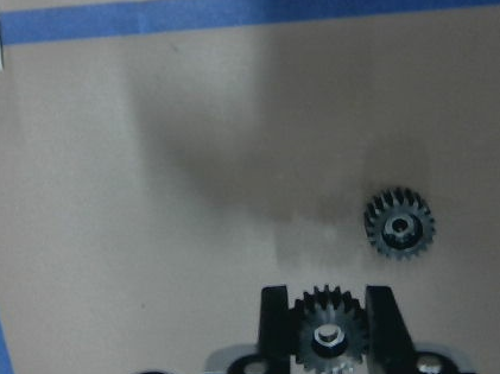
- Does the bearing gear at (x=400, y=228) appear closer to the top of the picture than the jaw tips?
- yes
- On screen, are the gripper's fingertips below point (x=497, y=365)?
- no
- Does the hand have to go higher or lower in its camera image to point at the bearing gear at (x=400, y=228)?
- up
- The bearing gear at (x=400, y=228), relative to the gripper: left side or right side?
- right
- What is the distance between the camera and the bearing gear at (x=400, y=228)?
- around 7.0 inches
